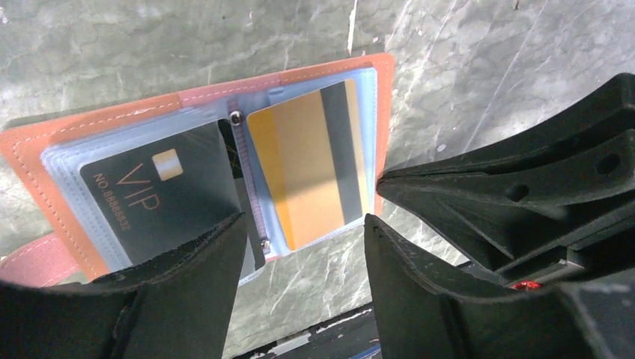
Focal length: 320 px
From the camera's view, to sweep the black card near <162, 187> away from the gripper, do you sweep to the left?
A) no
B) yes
B

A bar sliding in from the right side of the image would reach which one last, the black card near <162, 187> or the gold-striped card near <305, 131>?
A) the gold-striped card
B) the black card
B

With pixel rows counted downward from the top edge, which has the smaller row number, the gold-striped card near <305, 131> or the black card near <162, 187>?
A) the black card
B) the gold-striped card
B

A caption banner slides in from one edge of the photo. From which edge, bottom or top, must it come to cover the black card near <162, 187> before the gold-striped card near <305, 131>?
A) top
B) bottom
B

